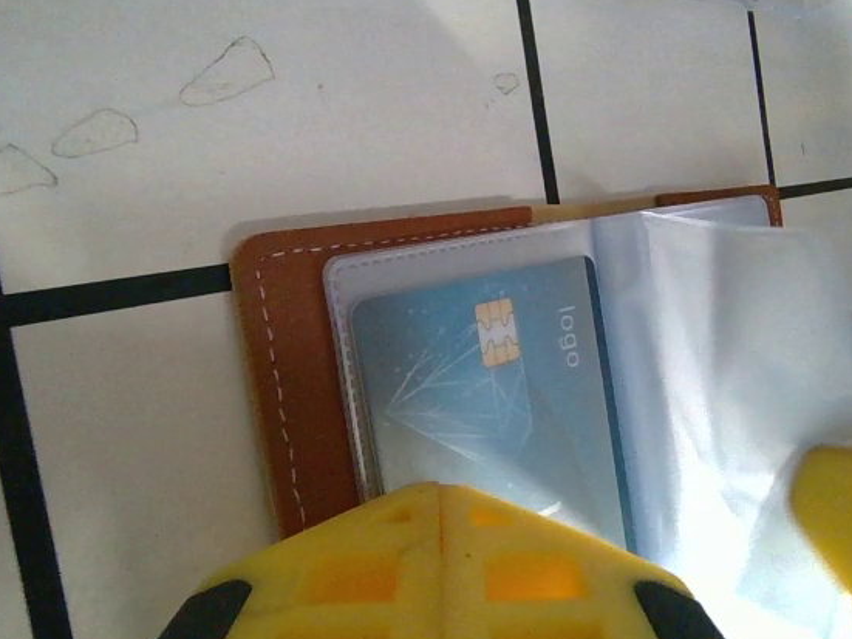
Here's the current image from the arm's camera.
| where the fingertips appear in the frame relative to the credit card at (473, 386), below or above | Below. |
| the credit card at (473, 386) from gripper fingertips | 24 mm. |
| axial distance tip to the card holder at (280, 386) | 5 mm. |
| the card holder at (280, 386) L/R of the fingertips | Left. |
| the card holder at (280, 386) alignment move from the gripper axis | Left 22 mm and up 21 mm. |
